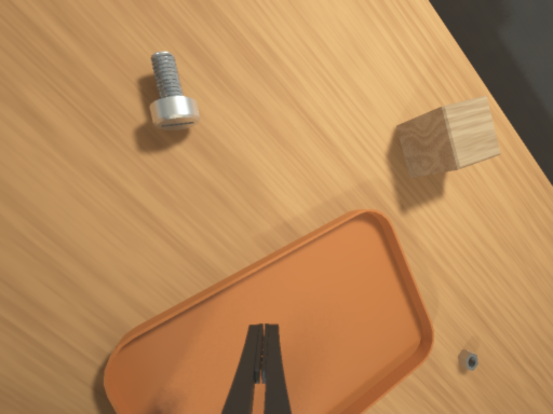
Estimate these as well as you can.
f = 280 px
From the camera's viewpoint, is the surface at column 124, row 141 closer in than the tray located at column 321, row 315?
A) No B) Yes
B) Yes

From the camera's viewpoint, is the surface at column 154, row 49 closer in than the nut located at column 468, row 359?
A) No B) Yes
B) Yes

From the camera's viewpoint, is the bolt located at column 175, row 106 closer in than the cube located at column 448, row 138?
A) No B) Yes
B) Yes

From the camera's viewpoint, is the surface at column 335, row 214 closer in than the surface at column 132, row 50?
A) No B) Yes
A) No

